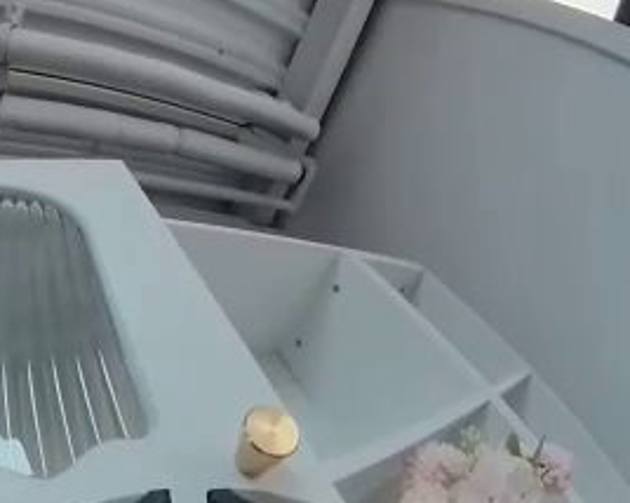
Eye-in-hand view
Q1. How far back from the lens is the knob located at <266, 438>?
[1] 5.5 cm
[2] 2.7 cm
[3] 11.2 cm
A1. [3] 11.2 cm

Q2. Find the depth of the spot at pixel <396, 210>.
[1] 282.7 cm
[2] 59.5 cm
[3] 27.3 cm
[4] 129.7 cm
A2. [4] 129.7 cm

Q3. Is the spot at pixel <224, 255> nearer to the camera than the spot at pixel <170, 151>, or the other way round?
[1] the spot at pixel <224, 255>
[2] the spot at pixel <170, 151>
A3. [1] the spot at pixel <224, 255>

Q4. What depth does the camera see the spot at pixel <412, 215> at?
[1] 64.6 cm
[2] 125.8 cm
A4. [2] 125.8 cm

